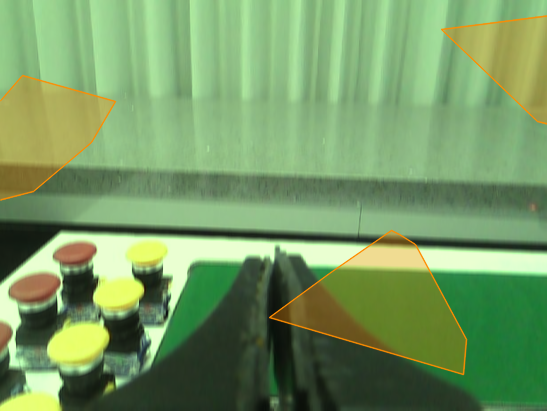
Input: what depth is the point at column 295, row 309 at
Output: The point at column 295, row 309 sits about 9.4 centimeters away.
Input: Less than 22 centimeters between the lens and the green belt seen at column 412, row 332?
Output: No
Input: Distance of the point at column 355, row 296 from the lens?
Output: Looks like 36.2 centimeters.
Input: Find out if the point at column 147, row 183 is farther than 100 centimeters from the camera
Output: No
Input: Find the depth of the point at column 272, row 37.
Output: 107.8 centimeters.
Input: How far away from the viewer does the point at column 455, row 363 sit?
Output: It's roughly 29.2 centimeters from the lens.
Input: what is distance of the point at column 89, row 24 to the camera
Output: It's 106.2 centimeters away.
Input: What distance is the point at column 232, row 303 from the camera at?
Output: About 9.5 centimeters from the camera.
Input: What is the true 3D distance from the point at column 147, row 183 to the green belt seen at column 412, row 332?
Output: 39.7 centimeters or so.
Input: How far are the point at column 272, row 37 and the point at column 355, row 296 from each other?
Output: Approximately 87.3 centimeters.
